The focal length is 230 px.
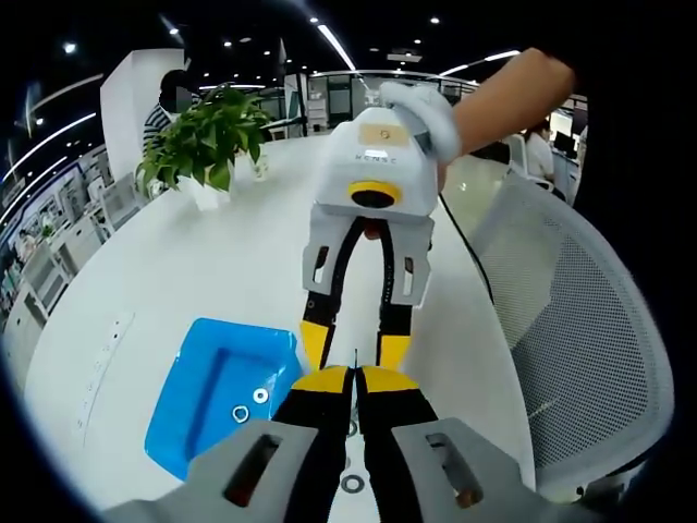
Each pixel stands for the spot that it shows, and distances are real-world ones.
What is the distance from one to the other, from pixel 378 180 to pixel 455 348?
0.695 ft

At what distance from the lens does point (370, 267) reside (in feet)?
1.13

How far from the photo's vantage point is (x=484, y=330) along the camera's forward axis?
0.796ft

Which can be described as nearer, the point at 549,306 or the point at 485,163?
the point at 549,306

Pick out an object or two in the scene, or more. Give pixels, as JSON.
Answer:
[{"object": "mesh chair", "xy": [588, 328]}]

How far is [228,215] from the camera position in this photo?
0.52 m

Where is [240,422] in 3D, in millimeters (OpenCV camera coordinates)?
(-110, 155, 163)

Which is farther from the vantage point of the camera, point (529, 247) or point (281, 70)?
point (281, 70)

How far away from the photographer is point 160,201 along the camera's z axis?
72.4cm

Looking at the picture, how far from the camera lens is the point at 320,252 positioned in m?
0.17

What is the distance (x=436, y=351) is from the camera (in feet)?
0.75

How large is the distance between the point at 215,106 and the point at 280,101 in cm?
555.9

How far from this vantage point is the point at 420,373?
210mm

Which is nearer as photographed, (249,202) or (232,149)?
(232,149)

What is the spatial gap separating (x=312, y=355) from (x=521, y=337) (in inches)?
10.52

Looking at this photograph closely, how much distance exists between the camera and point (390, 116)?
0.342 ft

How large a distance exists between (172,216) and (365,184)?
0.76 m

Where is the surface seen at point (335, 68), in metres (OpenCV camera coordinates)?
(-0.449, -4.975, 4.330)
